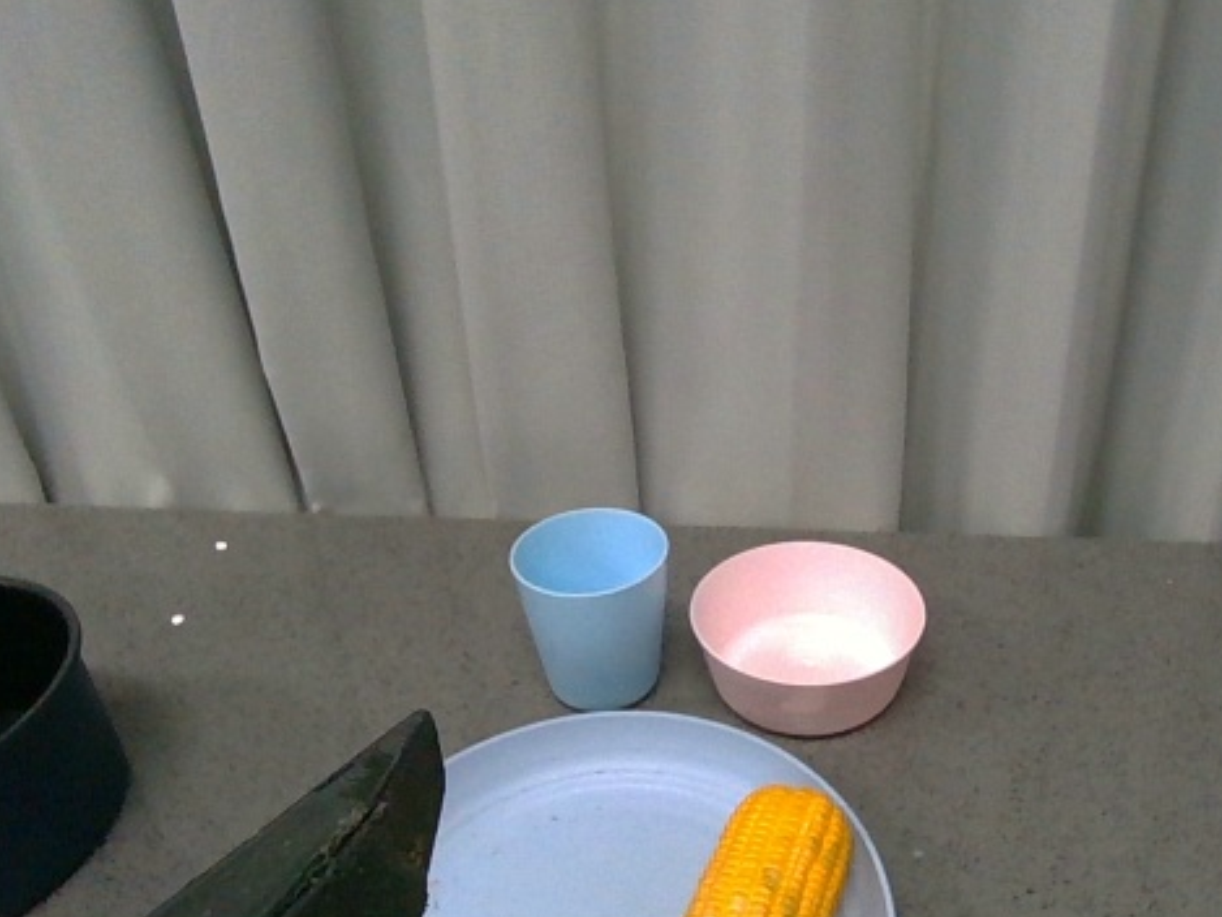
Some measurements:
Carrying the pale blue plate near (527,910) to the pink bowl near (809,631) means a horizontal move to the right in the frame.
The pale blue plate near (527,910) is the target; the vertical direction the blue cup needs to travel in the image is down.
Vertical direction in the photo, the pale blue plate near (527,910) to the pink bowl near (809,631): up.
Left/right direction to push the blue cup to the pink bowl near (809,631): right.
